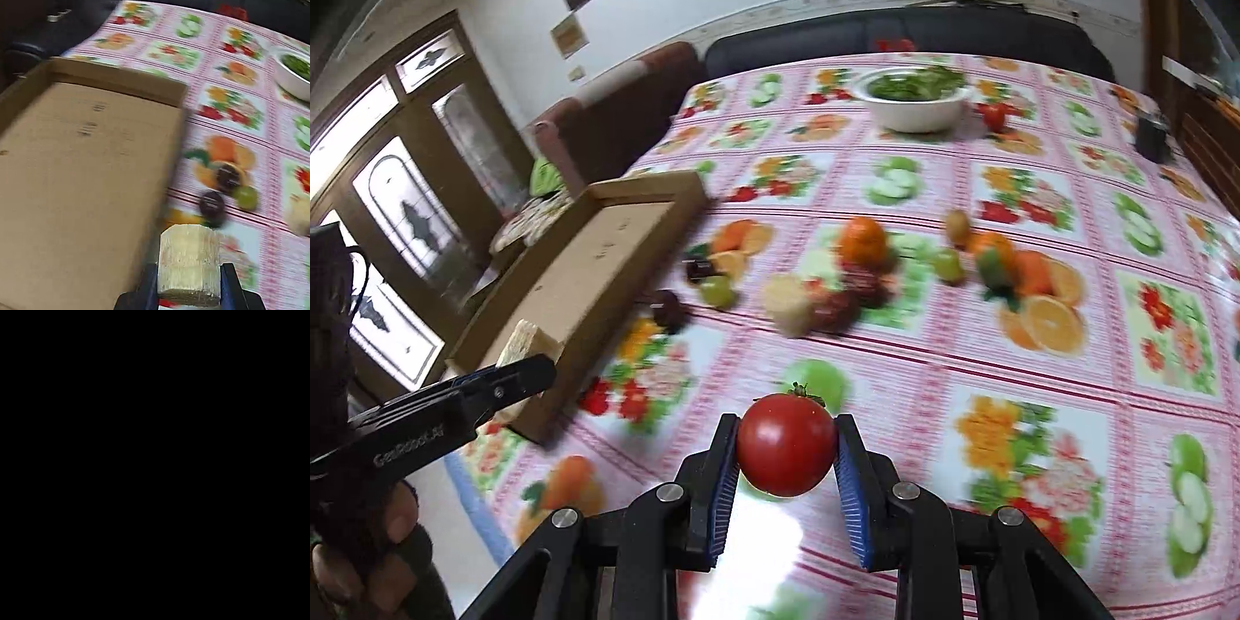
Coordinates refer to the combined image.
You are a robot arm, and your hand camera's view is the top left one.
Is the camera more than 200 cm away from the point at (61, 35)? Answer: no
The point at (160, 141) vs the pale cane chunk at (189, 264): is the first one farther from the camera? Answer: yes
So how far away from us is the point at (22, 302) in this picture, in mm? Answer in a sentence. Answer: The camera sees the point at (22, 302) at a depth of 152 mm.
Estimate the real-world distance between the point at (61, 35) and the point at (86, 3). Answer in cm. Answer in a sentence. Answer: Measured point to point, the point at (61, 35) and the point at (86, 3) are 34.9 cm apart.
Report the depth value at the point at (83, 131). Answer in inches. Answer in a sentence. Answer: The point at (83, 131) has a depth from the camera of 11.3 in.
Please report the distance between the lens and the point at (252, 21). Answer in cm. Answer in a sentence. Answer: The point at (252, 21) lies at roughly 128.2 cm from the camera.
